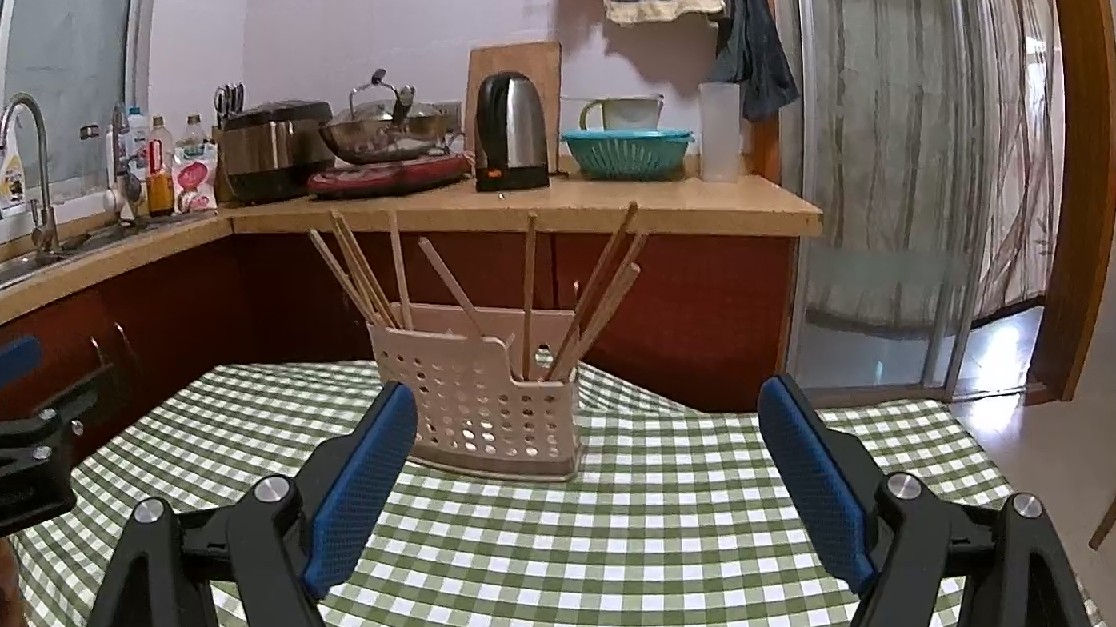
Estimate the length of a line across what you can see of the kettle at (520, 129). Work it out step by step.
Real size ≈ 13.4 cm
Endpoints: (476, 132), (545, 128)
Apparent size = √((545 − 476)² + (132 − 128)²) = 69 px
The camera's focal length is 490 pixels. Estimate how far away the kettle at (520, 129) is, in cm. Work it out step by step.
Distance = focal length × real size ÷ apparent size = 490 × 13.4 ÷ 69 = 95.2 cm
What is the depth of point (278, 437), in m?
0.446
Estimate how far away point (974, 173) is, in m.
1.210
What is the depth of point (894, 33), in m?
1.262
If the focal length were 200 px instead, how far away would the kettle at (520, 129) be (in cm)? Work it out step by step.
Distance = focal length × real size ÷ apparent size = 200 × 13.4 ÷ 69 = 38.8 cm
